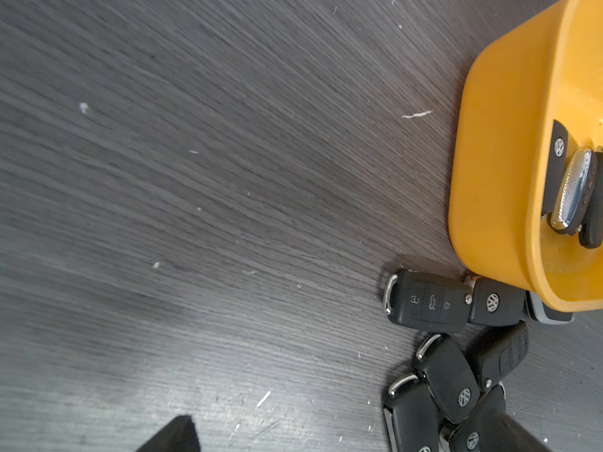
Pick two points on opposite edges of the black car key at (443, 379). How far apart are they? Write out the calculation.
Real span ≈ 3.4 cm
Edge pixels: (429, 389), (469, 364)
Span in the image = √((469 - 429)² + (389 - 364)²) = 47 px
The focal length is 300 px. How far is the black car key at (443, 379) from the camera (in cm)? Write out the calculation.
Distance from the camera = focal length · real span / span in the image = 300 · 3.4 / 47 = 21.7 cm
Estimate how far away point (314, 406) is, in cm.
17.4
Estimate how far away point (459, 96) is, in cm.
19.9
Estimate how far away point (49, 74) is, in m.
0.105
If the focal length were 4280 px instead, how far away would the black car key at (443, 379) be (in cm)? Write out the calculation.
Distance from the camera = focal length · real span / span in the image = 4280 · 3.4 / 47 = 309.6 cm
